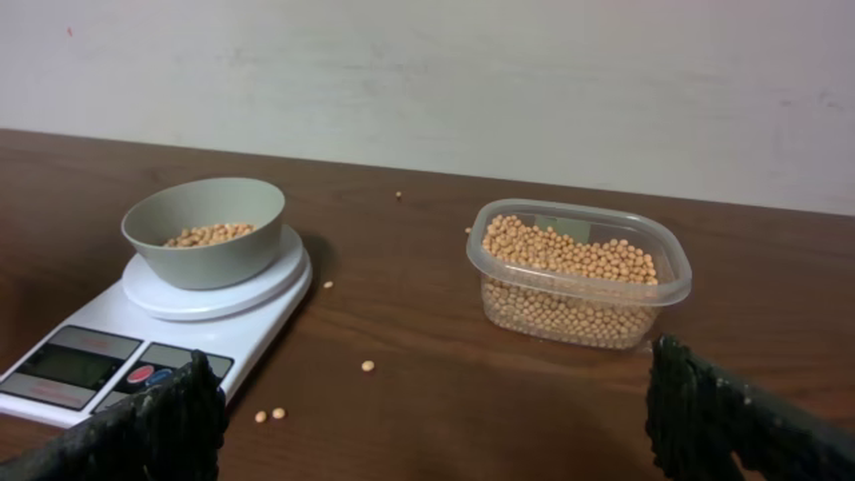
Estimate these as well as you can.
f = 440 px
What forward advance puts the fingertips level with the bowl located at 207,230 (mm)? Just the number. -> 274
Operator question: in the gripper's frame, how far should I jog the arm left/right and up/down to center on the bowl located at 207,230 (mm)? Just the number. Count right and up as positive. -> (-191, -80)
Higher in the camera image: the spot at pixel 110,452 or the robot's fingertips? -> the robot's fingertips
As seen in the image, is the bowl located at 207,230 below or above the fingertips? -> above
